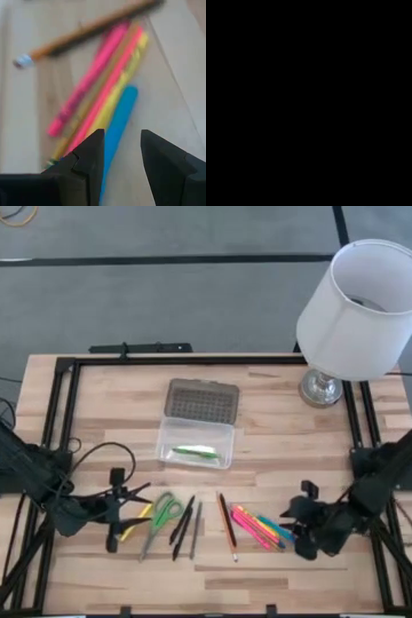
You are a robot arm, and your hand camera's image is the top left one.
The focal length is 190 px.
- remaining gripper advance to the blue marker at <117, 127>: 3.5 cm.
